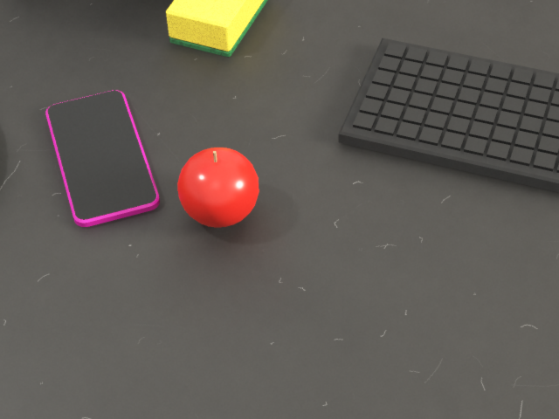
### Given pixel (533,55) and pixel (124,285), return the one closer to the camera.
Pixel (124,285)

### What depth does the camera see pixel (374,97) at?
97.5 centimetres

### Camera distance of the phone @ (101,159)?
94.9 centimetres

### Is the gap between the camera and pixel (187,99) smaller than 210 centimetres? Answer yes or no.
Yes

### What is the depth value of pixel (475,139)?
93.7 centimetres

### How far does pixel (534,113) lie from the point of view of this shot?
95.4 centimetres

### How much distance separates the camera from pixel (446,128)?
95.1 centimetres

